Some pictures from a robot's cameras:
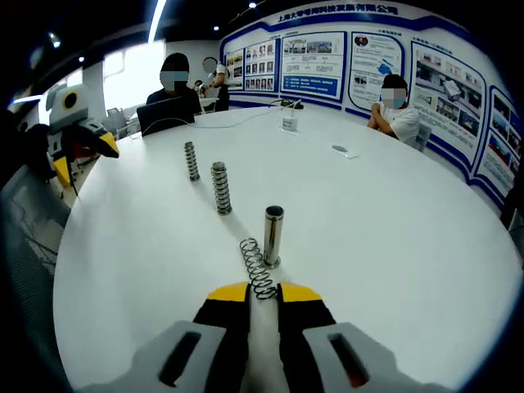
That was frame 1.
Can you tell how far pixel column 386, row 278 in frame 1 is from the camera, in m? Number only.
0.118
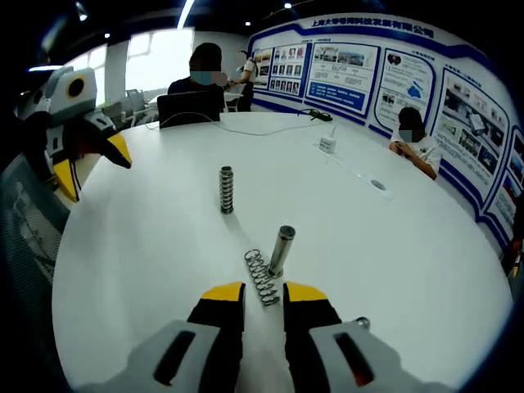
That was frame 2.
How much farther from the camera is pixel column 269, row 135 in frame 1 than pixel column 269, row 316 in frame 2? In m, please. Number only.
0.308
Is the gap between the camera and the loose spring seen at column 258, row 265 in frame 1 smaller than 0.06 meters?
no
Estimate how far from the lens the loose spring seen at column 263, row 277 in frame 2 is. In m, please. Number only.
0.141
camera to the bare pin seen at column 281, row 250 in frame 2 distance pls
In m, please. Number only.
0.119
